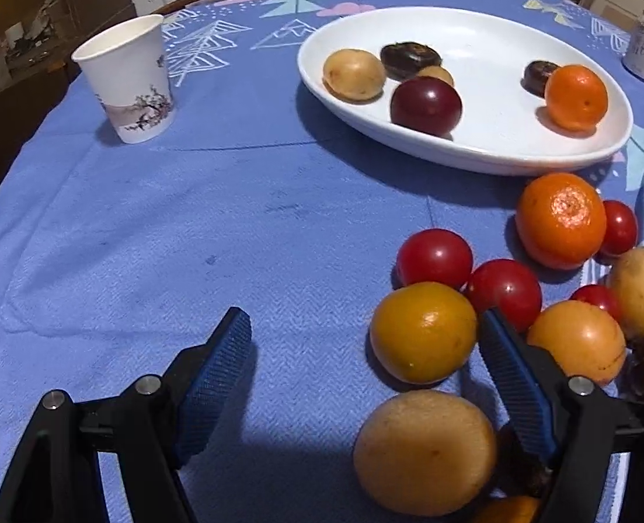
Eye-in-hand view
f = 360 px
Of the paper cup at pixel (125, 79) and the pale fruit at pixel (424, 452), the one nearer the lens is the pale fruit.
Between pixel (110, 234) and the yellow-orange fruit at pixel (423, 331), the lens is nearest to the yellow-orange fruit at pixel (423, 331).
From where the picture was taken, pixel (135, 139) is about 23.7 cm away.
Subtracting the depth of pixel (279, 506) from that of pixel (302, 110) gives 13.3 cm.
